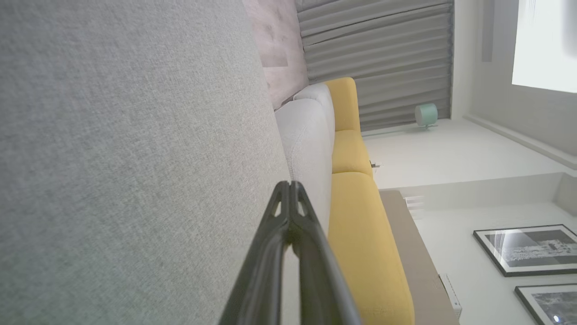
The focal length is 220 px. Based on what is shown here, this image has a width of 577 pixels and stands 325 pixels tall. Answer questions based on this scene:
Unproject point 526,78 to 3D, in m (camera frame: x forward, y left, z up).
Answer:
(2.130, -2.473, 0.977)

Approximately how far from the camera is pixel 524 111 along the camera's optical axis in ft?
7.295

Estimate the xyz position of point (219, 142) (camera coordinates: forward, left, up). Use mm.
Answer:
(205, 64, 28)

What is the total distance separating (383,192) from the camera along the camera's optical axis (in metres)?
1.937

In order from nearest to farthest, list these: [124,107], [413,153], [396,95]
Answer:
[124,107], [413,153], [396,95]

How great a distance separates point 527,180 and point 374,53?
242.7 cm

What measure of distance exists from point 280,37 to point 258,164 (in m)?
2.111

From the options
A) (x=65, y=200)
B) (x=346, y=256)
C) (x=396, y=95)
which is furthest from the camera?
(x=396, y=95)

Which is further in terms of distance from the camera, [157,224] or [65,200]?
[157,224]

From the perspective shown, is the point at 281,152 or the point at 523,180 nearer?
the point at 281,152

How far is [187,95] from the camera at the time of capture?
17.4 cm

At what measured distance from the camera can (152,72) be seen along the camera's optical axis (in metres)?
0.145

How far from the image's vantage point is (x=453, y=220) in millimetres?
1765

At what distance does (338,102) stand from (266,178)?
2.651 metres

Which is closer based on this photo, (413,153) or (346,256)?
(346,256)

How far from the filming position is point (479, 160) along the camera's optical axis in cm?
204.4

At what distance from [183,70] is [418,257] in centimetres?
148.7

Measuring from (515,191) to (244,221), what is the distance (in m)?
2.439

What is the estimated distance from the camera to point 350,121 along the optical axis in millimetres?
2757

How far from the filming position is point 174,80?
16.4 cm

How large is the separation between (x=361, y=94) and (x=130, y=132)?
373.9 centimetres

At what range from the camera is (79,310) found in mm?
95

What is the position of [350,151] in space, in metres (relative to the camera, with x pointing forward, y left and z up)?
(2.098, -0.589, 0.199)
